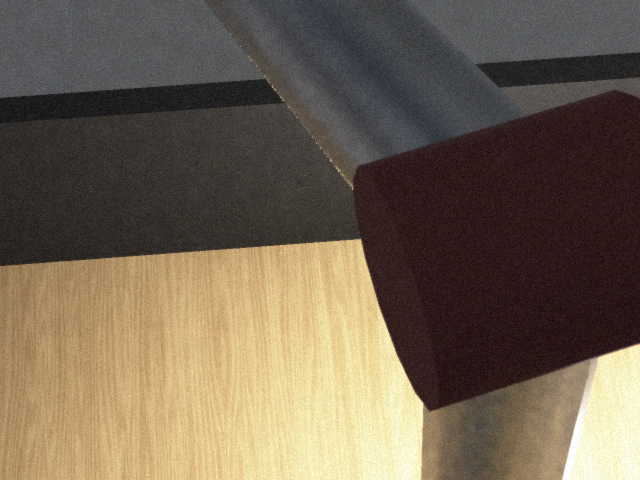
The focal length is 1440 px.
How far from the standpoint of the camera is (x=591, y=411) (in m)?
1.141

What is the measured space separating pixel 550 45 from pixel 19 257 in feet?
4.371

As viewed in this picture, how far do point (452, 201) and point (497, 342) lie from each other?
0.139ft

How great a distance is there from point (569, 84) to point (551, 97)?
0.019 m

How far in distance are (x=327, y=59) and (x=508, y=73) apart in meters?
0.511

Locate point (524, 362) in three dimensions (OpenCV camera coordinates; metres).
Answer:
(0.060, 0.036, 0.422)

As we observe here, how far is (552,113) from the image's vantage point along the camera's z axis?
441 mm

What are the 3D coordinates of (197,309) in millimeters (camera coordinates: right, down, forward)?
(-100, 57, 1177)

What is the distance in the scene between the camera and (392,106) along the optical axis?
1.539 feet

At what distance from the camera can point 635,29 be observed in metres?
2.328

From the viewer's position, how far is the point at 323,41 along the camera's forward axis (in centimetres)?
50.6

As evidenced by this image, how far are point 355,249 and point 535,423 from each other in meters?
0.715

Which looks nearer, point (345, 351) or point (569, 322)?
point (569, 322)

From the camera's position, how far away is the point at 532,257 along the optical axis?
408 mm

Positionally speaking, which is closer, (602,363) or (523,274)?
(523,274)

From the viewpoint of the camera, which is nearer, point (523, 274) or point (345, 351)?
point (523, 274)

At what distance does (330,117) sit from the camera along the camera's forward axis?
493mm

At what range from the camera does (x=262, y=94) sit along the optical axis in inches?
38.83

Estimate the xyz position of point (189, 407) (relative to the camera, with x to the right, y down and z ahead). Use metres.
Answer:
(-0.103, 0.133, 1.143)

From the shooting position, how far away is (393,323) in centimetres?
46.2

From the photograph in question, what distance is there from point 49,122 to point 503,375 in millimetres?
618
